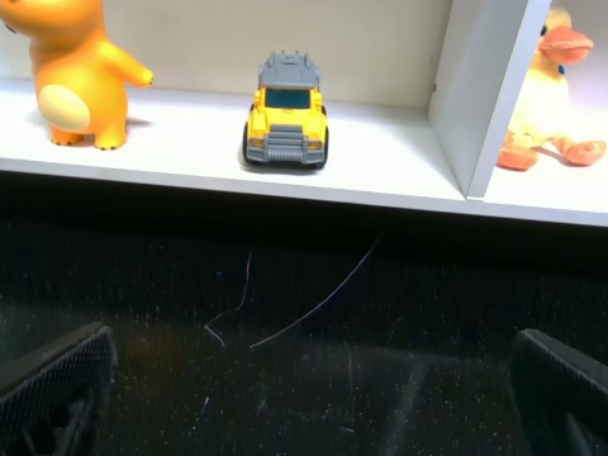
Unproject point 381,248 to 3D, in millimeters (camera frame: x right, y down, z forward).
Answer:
(74, 20, 395)

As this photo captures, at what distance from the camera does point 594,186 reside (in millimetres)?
326

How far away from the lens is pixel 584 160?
345 millimetres

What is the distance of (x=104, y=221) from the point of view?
15.98 inches

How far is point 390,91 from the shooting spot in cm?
44.6

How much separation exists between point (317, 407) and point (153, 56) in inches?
15.59

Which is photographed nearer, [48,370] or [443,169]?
[48,370]

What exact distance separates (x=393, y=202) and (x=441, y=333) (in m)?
0.106

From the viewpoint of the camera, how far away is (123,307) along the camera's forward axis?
31.3 centimetres

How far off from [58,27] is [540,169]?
37.7 cm

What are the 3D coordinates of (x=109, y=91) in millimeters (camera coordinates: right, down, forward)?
(-148, -104, 305)

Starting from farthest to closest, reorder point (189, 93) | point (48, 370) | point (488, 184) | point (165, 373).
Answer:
point (189, 93)
point (488, 184)
point (165, 373)
point (48, 370)

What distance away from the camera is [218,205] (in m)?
0.441

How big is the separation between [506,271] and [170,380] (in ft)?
0.978

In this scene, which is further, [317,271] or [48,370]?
[317,271]

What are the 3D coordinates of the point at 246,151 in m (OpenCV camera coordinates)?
(-0.042, -0.056, 0.297)

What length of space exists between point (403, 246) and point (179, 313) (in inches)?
8.55

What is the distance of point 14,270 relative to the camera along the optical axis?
1.106 ft

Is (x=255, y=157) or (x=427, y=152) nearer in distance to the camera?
(x=255, y=157)

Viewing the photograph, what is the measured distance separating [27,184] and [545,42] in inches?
20.80

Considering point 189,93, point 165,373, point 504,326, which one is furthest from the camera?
point 189,93

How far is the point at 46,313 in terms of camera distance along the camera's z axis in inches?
11.85

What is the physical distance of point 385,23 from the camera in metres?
0.407
